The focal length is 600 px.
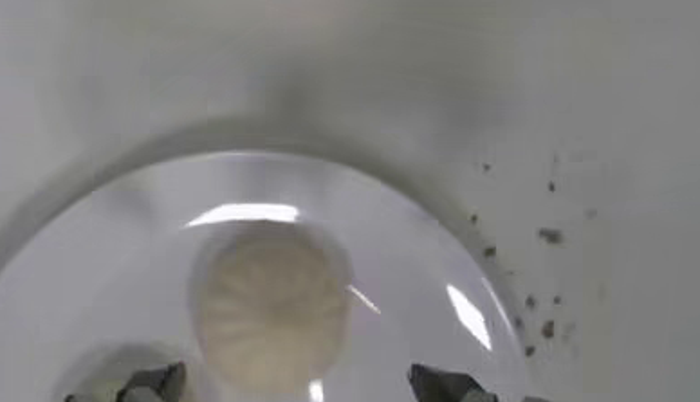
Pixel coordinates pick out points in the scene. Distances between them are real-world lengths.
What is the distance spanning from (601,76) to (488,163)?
0.096 metres

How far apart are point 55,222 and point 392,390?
20.2 centimetres

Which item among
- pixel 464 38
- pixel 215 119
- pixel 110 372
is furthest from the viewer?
pixel 464 38

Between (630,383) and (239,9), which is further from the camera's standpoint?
(630,383)

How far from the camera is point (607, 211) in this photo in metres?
0.394

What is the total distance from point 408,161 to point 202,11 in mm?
145

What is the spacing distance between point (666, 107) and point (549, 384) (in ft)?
0.631

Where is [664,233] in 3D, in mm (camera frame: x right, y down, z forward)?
(197, 22, 406)

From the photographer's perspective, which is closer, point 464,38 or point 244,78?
point 244,78

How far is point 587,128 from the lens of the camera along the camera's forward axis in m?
0.396

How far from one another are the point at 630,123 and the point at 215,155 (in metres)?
0.265

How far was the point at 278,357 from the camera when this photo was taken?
1.037 feet

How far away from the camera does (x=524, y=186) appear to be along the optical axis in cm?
38.0

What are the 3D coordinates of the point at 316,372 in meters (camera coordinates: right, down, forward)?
(-0.019, 0.094, 0.322)

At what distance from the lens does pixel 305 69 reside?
0.349 m

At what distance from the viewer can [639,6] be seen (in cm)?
41.4

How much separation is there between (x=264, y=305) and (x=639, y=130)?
0.264 meters

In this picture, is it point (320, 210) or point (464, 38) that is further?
point (464, 38)

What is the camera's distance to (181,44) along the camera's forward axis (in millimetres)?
330

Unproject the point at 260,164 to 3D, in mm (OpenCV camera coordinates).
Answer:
(-47, -18, 310)

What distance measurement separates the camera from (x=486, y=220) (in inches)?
14.59

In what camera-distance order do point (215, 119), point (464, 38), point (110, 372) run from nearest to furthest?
point (110, 372)
point (215, 119)
point (464, 38)

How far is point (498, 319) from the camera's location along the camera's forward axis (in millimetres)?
341
